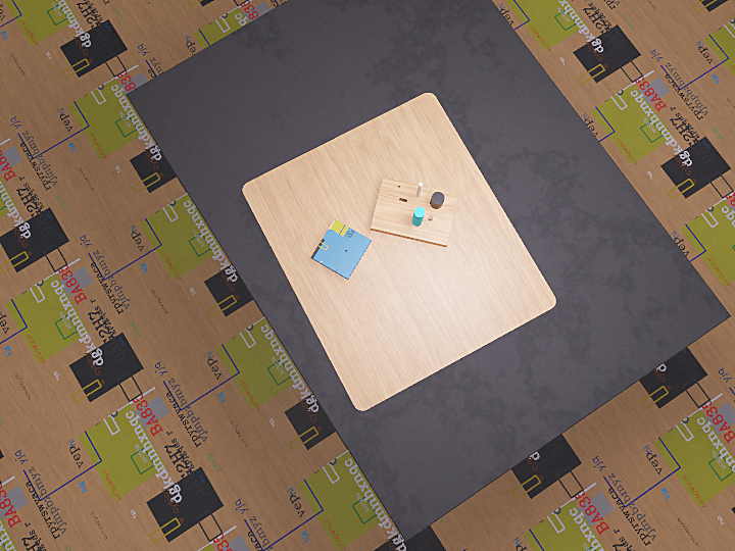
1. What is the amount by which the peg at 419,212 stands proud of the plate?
5.6 cm
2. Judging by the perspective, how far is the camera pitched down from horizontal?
79°
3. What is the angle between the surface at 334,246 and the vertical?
90°
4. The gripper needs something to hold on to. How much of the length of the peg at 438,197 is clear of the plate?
2.8 cm
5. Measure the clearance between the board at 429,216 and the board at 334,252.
1.6 cm
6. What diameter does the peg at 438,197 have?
2.2 cm
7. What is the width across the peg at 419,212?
1.7 cm
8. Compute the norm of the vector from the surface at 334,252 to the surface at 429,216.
16.8 cm
